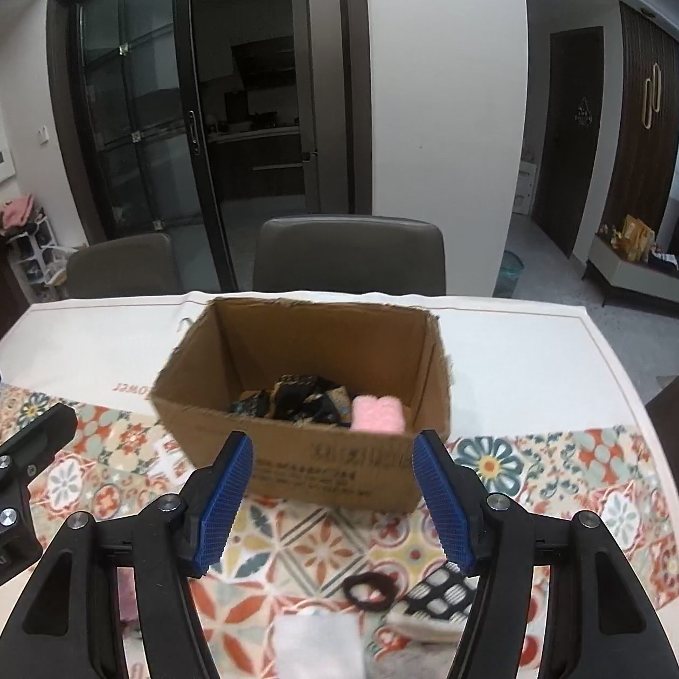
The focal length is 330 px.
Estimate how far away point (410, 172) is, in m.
1.133
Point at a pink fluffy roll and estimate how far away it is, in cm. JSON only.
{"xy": [378, 413], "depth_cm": 33.2}
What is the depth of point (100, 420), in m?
0.408
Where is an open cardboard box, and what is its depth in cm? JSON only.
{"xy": [353, 463], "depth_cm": 23.7}
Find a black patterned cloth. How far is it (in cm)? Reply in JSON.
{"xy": [294, 402], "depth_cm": 34.2}
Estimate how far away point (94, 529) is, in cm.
6.1
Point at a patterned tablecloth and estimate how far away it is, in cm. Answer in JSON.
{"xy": [569, 479], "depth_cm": 30.9}
